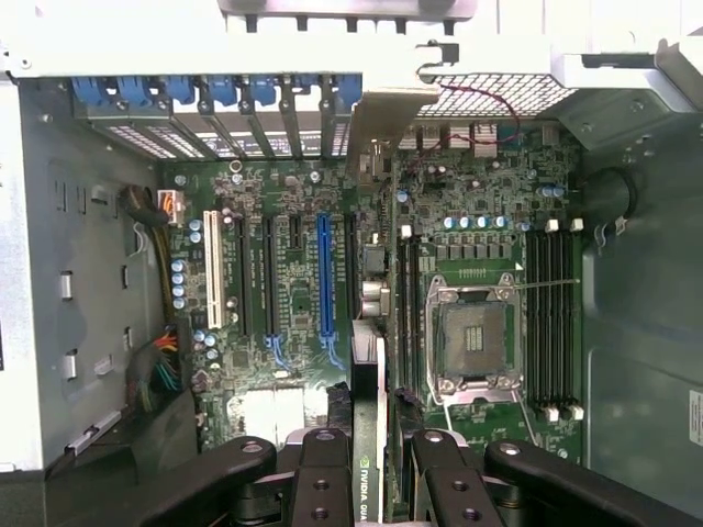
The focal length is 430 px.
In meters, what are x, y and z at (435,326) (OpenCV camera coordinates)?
(0.066, 0.045, 0.338)

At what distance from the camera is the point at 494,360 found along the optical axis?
0.342 metres

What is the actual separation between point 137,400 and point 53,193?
0.425 ft

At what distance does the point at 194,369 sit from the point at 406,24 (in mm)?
320

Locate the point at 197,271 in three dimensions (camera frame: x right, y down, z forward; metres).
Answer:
(-0.115, 0.002, 0.323)

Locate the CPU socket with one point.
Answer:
[472,339]

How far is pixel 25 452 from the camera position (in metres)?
0.181

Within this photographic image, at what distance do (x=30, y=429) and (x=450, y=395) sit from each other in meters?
0.266

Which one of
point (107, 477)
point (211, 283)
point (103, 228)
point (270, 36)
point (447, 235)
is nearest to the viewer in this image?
point (270, 36)

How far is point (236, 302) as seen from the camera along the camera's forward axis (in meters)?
0.324

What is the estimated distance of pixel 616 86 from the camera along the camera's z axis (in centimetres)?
20.4

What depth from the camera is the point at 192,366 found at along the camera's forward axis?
1.061 ft

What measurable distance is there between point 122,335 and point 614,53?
1.001 ft

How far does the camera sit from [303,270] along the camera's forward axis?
1.084ft

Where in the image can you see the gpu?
[381,374]

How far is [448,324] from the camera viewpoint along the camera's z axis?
339mm

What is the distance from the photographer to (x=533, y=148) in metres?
0.339

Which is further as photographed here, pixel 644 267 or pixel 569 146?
pixel 569 146

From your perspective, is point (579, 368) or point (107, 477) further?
point (579, 368)
